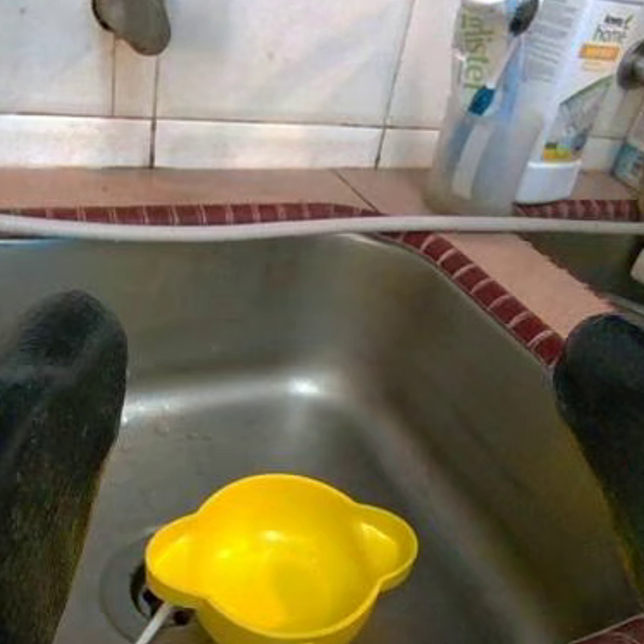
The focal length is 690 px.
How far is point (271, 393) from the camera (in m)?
0.535
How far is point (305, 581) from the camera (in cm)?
39.5
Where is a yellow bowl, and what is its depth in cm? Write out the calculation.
Pixel: (283, 563)
Endpoints: (207, 499), (362, 623)
Span in the image = sqrt((362 - 207)^2 + (623 - 499)^2) = 198 px
True span ≈ 10.8 cm
Distance = focal length * true span / span in the image = 690 * 10.8 / 198 = 37.6 cm
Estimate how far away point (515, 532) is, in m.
0.418
